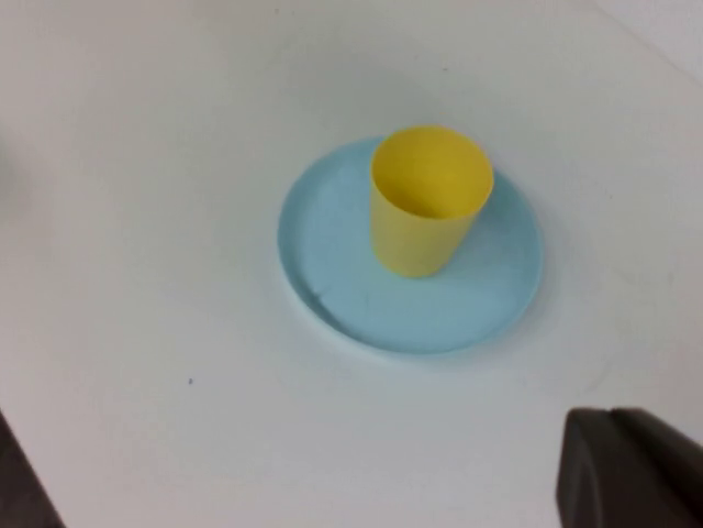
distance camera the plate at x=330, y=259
About 17.9 inches.
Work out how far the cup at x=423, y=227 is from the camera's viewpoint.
About 15.2 inches.
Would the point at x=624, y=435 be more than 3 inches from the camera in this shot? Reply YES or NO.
YES.
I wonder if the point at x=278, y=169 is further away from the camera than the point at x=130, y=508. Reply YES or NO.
YES.
